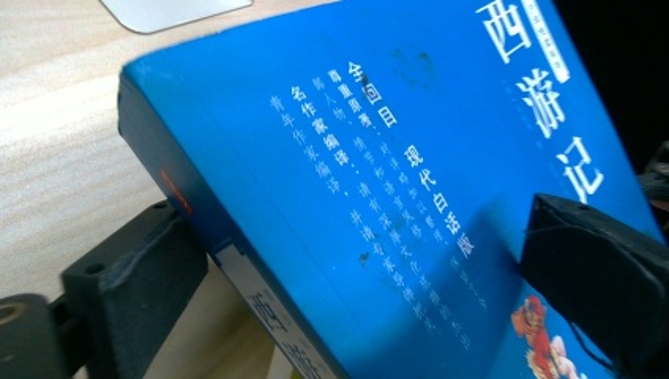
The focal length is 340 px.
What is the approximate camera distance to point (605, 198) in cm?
15.0

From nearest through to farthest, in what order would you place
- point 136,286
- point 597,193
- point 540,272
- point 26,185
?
1. point 136,286
2. point 540,272
3. point 26,185
4. point 597,193

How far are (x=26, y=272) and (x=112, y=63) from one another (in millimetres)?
94

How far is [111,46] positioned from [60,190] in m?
0.073

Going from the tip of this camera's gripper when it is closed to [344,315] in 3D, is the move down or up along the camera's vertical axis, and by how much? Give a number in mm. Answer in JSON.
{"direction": "down", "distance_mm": 20}

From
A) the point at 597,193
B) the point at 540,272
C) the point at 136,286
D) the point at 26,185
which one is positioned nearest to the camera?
the point at 136,286

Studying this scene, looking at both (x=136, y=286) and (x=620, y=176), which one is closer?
(x=136, y=286)

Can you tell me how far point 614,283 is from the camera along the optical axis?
0.223 feet

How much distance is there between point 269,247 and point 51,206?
10.2 cm

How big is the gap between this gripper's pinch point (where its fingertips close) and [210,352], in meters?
0.083

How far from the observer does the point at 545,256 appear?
0.084m

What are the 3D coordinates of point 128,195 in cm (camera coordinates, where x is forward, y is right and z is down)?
(13.7, -8.3, 0.2)

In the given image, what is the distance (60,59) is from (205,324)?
0.125 meters

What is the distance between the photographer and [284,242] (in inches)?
2.83

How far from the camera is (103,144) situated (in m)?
0.139

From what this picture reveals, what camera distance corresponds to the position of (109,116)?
144 millimetres

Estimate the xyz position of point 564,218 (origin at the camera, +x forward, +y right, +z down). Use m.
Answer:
(0.079, 0.054, 0.007)

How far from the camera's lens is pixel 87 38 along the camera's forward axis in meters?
0.151

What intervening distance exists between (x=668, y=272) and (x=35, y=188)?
177 mm

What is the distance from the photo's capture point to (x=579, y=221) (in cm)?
7.6

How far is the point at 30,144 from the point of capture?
0.125 m

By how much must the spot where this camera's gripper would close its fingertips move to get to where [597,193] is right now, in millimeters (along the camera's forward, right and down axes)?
(34, 105, -6)

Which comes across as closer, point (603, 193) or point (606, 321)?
point (606, 321)

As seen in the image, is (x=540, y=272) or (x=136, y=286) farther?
(x=540, y=272)

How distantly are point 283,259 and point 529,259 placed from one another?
0.064 meters

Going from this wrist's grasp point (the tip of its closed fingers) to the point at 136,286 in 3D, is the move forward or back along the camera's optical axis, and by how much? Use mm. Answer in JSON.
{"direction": "back", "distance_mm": 50}

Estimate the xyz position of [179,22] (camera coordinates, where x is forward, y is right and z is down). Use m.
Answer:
(0.181, -0.082, -0.089)
